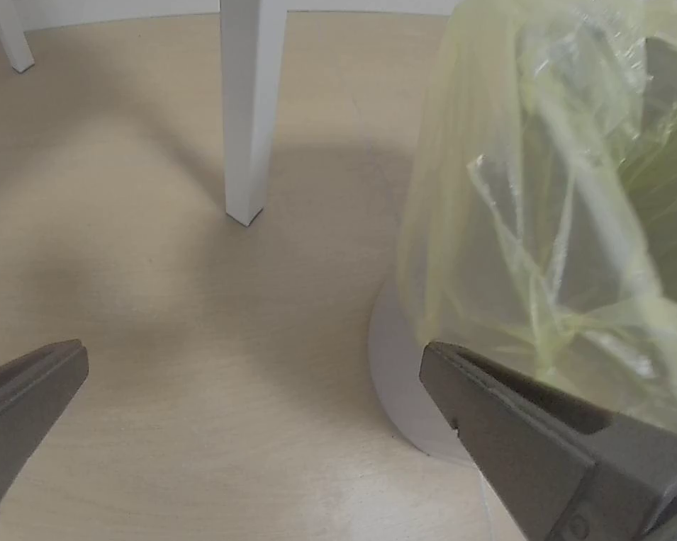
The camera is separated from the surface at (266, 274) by 29.8 centimetres.
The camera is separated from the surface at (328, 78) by 40.6 centimetres.
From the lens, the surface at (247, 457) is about 24.9 centimetres away.
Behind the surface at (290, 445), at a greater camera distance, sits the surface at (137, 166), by 4.0 centimetres.
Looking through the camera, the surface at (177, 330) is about 26.4 centimetres away.
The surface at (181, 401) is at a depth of 24.9 centimetres.
